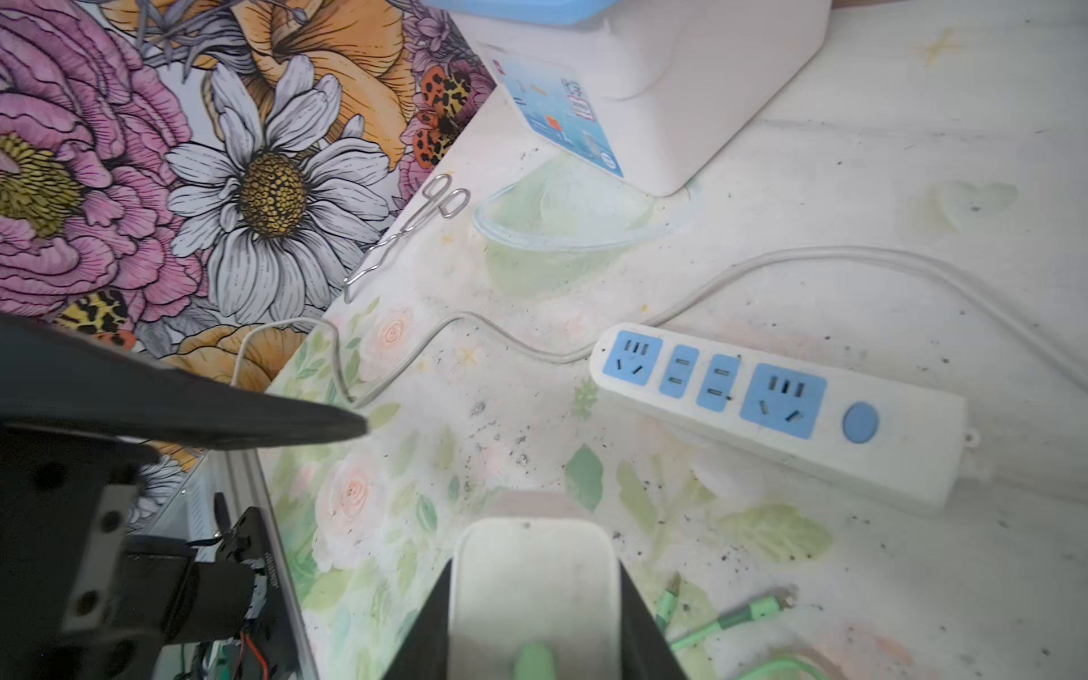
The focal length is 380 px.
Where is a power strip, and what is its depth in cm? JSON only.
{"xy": [878, 435], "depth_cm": 18.6}
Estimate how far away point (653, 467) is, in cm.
25.7
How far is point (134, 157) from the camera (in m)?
0.438
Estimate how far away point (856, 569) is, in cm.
19.0
